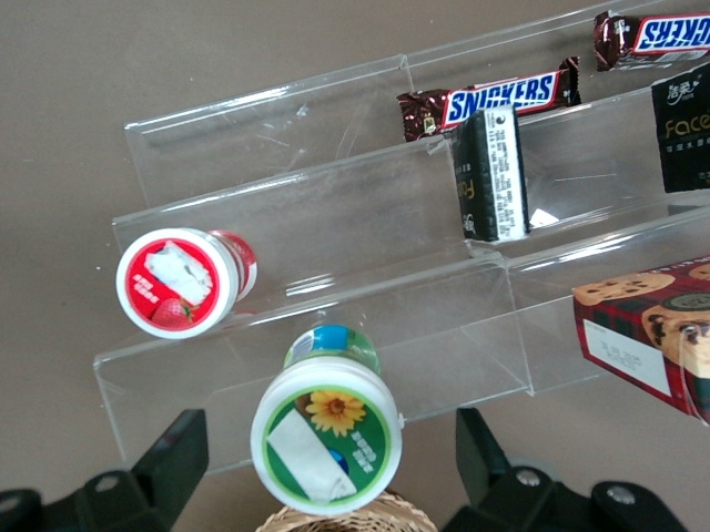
From the camera's point of view, which is nearer: point (63, 113) or point (175, 368)? Tell me briefly. Point (175, 368) is nearer the lens.
Which is at a greater distance from the camera, point (459, 182) or point (29, 82)? Tell me briefly. Point (29, 82), by depth.
the depth at point (369, 124)? In meters, please. Roughly is fine. Tell me briefly. 0.37 m from the camera.
distance camera point (569, 252)
In meters, please. Roughly is fine. Tell me briefly. 0.24 m or so.
How far away does point (223, 70) sit from the point where this was shot? In meters, please. Roughly is fine. Tell me briefly. About 0.36 m from the camera.
Measure the straight-line distance from point (29, 82) to point (63, 113). In meters, please. Roughly is fine. Tell me briefly. approx 0.04 m
